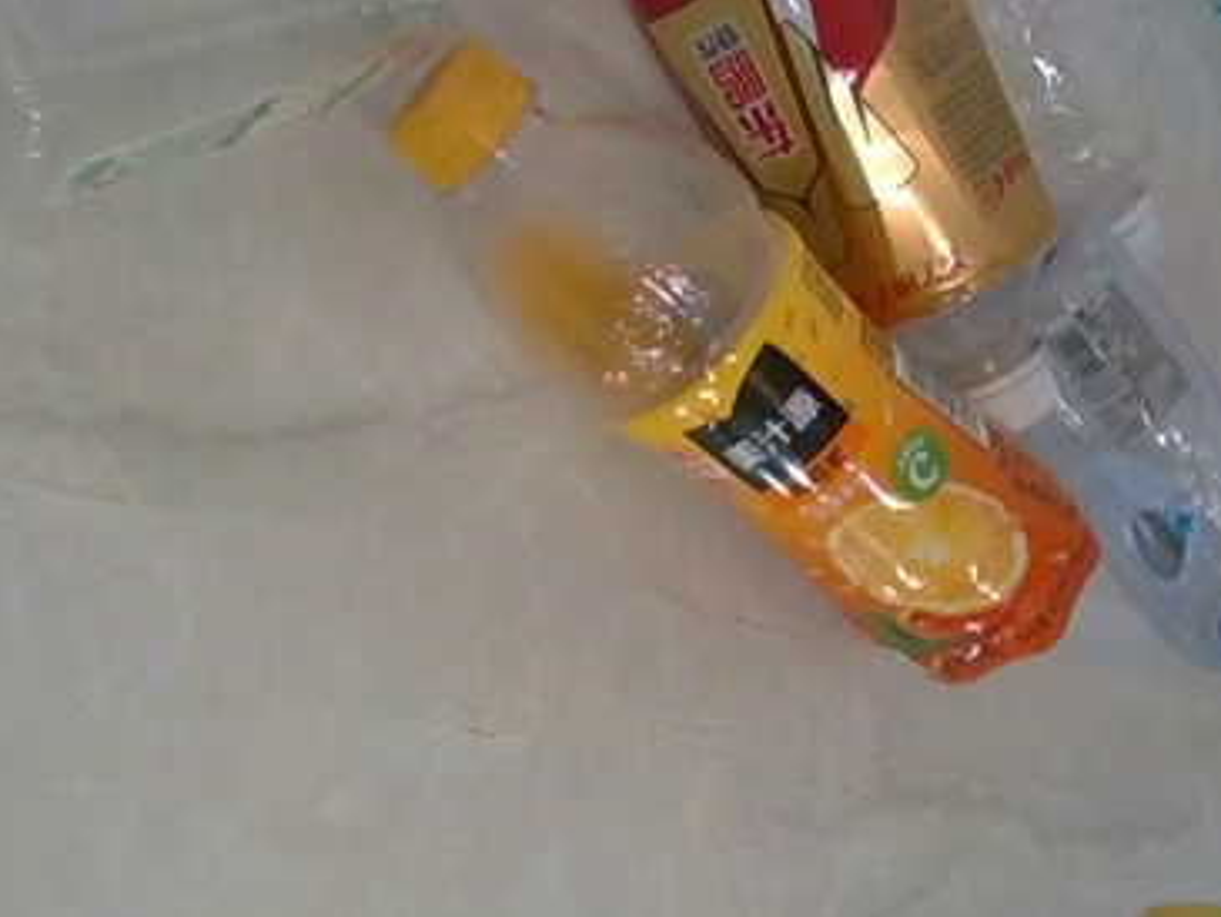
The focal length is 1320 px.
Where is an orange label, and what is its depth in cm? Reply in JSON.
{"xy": [941, 537], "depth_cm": 30.9}
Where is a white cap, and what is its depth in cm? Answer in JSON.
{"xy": [1021, 396], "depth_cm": 35.3}
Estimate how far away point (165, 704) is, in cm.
27.0
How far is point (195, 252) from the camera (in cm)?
28.6
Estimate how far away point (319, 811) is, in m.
0.28
